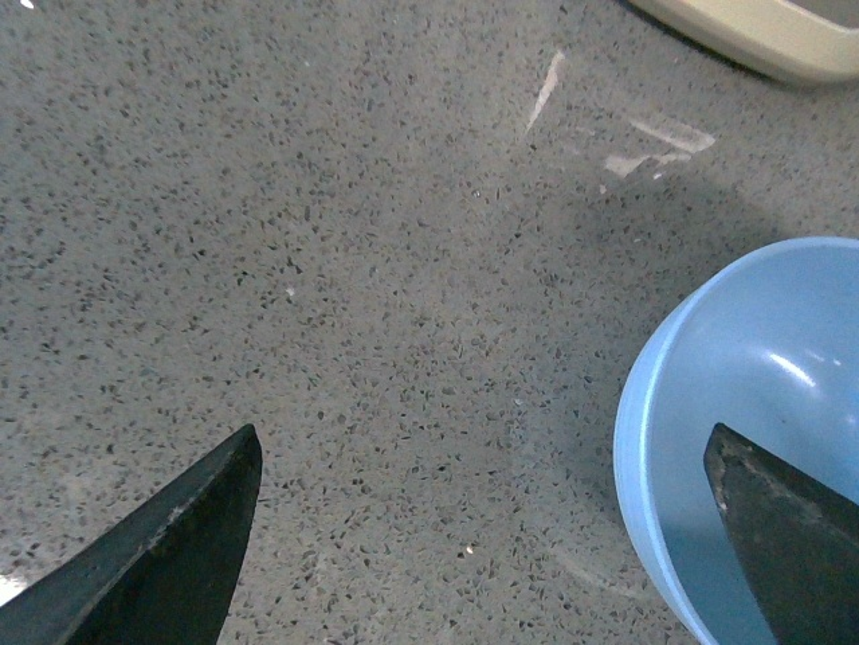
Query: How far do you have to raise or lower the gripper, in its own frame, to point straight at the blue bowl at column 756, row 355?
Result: 1.5 inches down
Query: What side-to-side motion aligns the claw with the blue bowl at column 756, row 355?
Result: 4.5 inches to the right
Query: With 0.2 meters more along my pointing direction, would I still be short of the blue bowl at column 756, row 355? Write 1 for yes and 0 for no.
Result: 0
